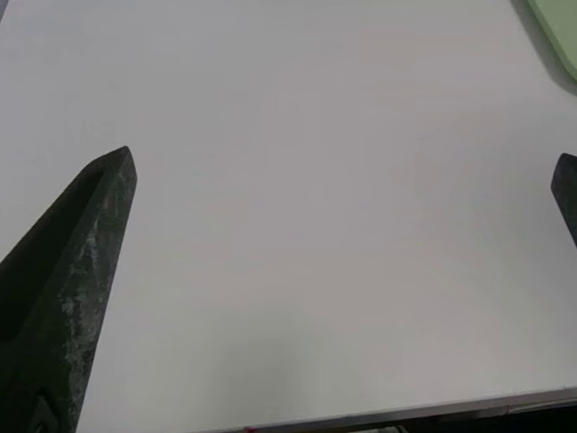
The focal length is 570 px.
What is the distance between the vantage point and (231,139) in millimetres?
370

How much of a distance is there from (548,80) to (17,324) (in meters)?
0.38

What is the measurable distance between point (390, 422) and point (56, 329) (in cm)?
21.3

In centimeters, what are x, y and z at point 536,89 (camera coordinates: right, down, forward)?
(16.5, -8.4, 36.6)

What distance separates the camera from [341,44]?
0.41 meters

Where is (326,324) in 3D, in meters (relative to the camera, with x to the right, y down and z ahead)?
(0.020, 0.054, 0.291)

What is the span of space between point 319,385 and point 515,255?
0.410 feet

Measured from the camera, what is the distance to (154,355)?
292 mm

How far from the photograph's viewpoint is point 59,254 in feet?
0.29

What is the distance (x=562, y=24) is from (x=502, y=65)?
0.06 metres

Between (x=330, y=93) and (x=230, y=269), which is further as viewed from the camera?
(x=330, y=93)

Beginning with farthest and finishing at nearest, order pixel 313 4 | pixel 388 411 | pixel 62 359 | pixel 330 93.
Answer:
pixel 313 4
pixel 330 93
pixel 388 411
pixel 62 359

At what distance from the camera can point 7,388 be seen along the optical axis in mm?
69

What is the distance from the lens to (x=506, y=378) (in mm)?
265

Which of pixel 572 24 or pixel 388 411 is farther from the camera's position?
pixel 572 24

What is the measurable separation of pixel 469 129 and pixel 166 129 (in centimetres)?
20.0

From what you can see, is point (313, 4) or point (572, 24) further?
point (313, 4)

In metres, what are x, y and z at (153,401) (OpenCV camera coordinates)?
(-0.065, 0.089, 0.279)

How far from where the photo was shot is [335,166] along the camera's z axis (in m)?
0.35

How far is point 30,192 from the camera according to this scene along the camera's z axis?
1.195 feet

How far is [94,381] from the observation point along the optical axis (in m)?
0.29

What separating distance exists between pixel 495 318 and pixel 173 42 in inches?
12.20

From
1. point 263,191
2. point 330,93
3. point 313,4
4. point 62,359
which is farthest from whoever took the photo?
point 313,4
